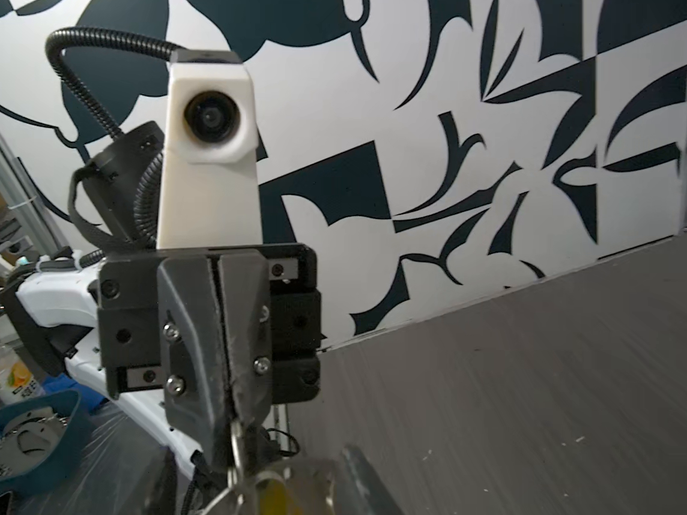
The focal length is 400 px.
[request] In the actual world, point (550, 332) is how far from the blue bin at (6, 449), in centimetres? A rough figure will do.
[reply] Roughly 92 centimetres.
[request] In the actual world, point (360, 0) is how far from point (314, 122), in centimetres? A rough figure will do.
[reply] Roughly 16 centimetres.
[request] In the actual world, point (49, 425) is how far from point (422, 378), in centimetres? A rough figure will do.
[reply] Roughly 66 centimetres.
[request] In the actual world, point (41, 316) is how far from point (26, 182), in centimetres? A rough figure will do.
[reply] Roughly 29 centimetres.
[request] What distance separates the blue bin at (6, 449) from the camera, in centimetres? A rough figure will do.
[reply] Roughly 64 centimetres.
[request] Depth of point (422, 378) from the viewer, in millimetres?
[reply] Roughly 640 millimetres.
